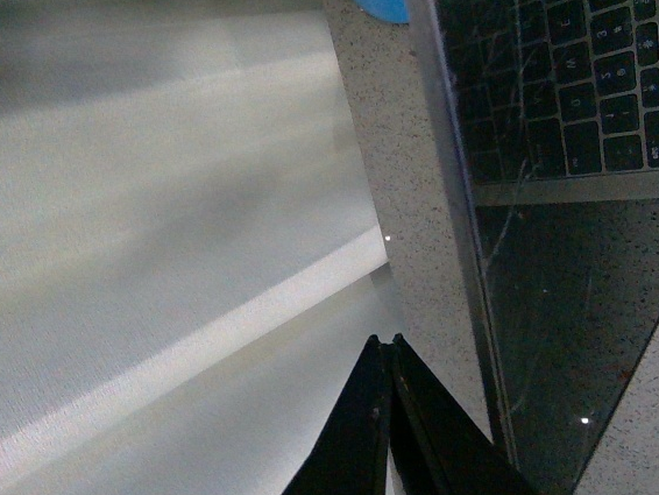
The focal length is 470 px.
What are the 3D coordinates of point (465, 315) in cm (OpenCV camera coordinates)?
(10.6, 5.3, 36.2)

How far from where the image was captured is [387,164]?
37.1 centimetres

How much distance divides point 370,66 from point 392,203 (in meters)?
0.106

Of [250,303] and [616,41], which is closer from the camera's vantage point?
[616,41]

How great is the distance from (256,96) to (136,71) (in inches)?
3.47

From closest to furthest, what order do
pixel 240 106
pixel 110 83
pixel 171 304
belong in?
pixel 110 83 < pixel 171 304 < pixel 240 106

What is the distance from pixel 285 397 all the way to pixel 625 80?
306 millimetres

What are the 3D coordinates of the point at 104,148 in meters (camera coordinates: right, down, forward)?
(-0.135, -0.059, 0.279)

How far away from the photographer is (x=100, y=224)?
293 millimetres

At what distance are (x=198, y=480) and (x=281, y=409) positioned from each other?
0.253 feet

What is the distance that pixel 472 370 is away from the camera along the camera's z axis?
381 millimetres

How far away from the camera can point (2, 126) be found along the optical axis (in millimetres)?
234

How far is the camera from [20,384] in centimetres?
24.1

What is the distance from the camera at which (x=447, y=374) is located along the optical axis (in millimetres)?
407

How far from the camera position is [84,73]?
0.842 ft

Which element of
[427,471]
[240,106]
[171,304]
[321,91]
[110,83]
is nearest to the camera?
[427,471]

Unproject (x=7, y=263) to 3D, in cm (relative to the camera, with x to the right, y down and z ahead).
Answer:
(-18.1, 0.9, 26.2)

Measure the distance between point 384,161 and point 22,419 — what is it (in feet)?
0.943

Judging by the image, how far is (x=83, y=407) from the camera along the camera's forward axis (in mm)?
253

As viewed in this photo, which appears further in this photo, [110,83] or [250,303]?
[250,303]

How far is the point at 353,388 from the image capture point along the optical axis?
0.080 metres

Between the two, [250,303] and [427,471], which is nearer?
[427,471]

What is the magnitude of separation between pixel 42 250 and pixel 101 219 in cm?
3.8
